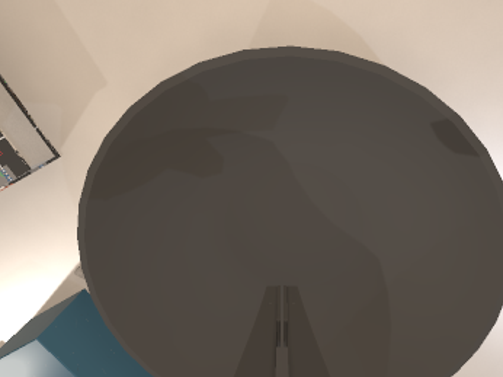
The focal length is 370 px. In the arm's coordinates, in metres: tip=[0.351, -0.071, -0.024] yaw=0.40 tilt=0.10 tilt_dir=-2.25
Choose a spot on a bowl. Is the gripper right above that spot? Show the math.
Bowl: pixel (303, 211)
Going straight down, the gripper lands at: (292, 221)
Gap right in the image ≈ 0.006 m
Gap up in the image ≈ 0.006 m
Image right, in the arm's axes = (cos(yaw), sin(yaw)) = (cos(0.40), sin(0.40)) = (0.921, 0.389)
Image up, in the arm's axes = (-sin(yaw), cos(yaw)) = (-0.389, 0.921)
Move = gap right · image right + gap up · image up = 0.006 · (0.921, 0.389) + 0.006 · (-0.389, 0.921) = (0.003, 0.008) m
New position = tip + move = (0.351, -0.071) + (0.003, 0.008) = (0.354, -0.063) m
Length of the move = √(0.003² + 0.008²) = 0.009 m
Lined up (within 0.02 m)? 0.009 < 0.02, so yes
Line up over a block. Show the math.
Block: pixel (70, 368)
Going straight down, the gripper lands at: (292, 221)
Gap right in the image ≈ -0.113 m
Gap up in the image ≈ -0.073 m
Image right, in the arm's axes = (cos(yaw), sin(yaw)) = (cos(0.40), sin(0.40)) = (0.921, 0.389)
Image up, in the arm's axes = (-sin(yaw), cos(yaw)) = (-0.389, 0.921)
Move = gap right · image right + gap up · image up = -0.113 · (0.921, 0.389) + (-0.073) · (-0.389, 0.921) = (-0.076, -0.111) m
New position = tip + move = (0.351, -0.071) + (-0.076, -0.111) = (0.275, -0.182) m
Length of the move = √((-0.076)² + (-0.111)²) = 0.135 m
Lined up to begin with (within 0.02 m)? 0.135 ≥ 0.02, so no
